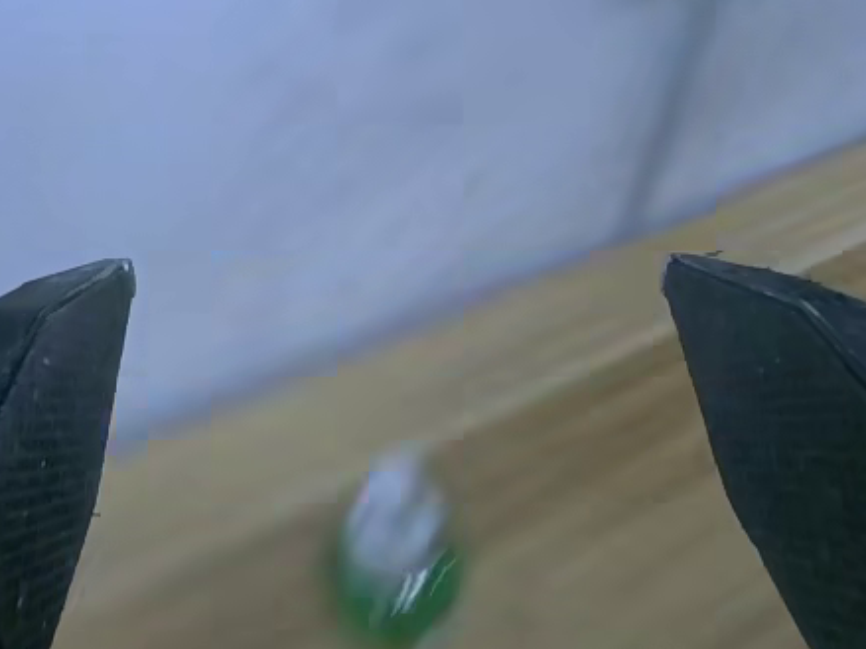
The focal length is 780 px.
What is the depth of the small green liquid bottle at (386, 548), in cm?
29.4
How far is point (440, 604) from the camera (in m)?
0.291
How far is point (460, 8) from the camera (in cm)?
31.3
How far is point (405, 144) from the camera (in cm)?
34.2
